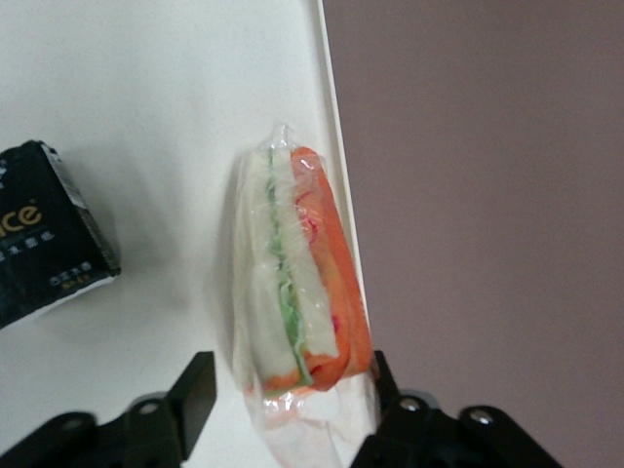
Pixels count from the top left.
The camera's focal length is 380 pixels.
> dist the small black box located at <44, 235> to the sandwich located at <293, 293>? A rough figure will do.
124 mm
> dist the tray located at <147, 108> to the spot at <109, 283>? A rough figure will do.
102 mm
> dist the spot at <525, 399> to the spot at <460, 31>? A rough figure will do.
280 mm
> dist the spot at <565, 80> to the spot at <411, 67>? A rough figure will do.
140 mm
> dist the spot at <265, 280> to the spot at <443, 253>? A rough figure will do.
164 mm
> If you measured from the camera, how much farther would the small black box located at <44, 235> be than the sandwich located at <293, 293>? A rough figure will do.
32 mm
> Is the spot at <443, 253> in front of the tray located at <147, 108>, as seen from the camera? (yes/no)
no
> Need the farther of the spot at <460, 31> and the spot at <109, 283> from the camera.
the spot at <460, 31>
